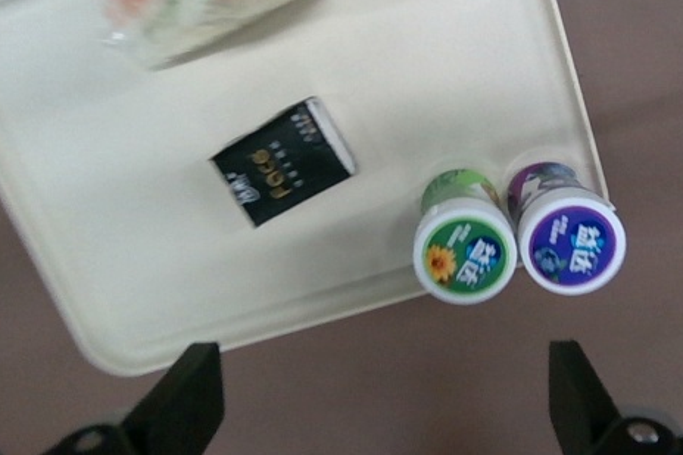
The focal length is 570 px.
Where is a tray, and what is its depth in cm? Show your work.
Location: (83, 286)
Opposite edges: (10, 218), (559, 13)
Span in the image = √((559 - 10)² + (218 - 13)²) = 586 px
Actual span ≈ 40.2 cm
Depth = focal length × actual span / span in the image = 570 × 40.2 / 586 = 39.1 cm
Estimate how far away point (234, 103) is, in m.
0.373
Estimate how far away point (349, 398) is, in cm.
42.4
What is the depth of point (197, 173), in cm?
38.5
